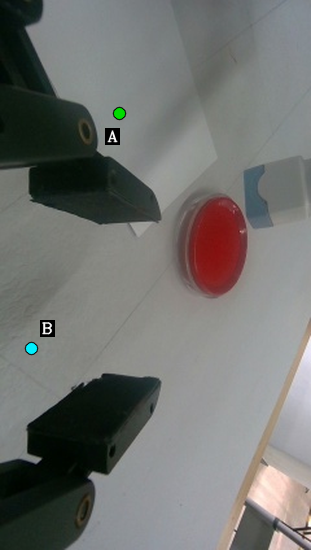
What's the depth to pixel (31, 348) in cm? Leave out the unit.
13.6
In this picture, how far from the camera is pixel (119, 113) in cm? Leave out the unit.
15.5
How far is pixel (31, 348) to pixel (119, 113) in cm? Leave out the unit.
13.3
